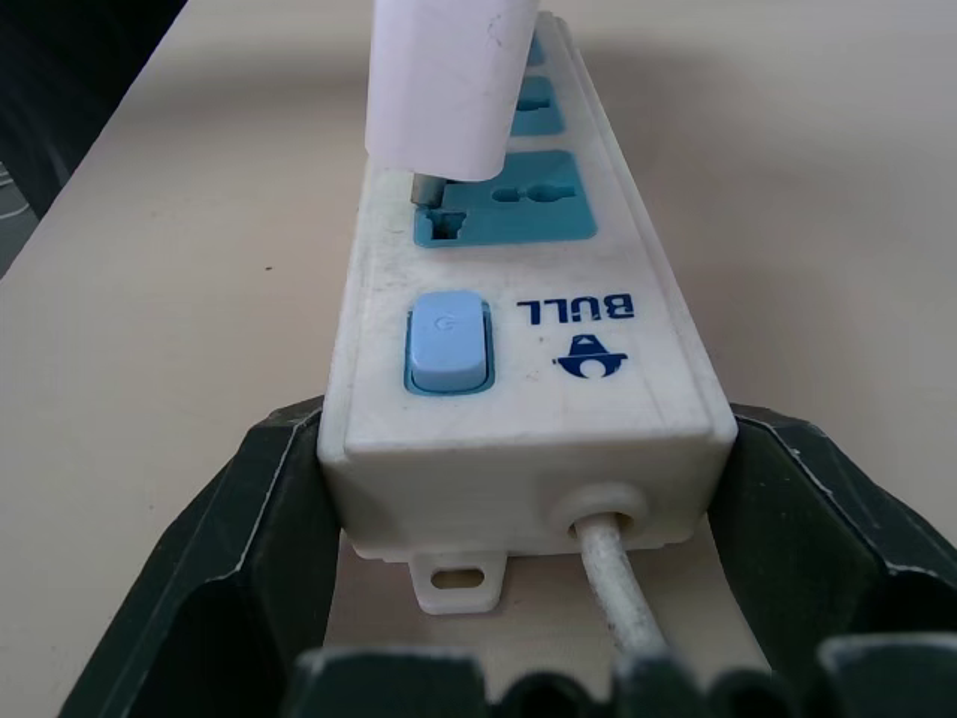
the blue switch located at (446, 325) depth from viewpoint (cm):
8.5
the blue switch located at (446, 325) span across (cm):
1.1
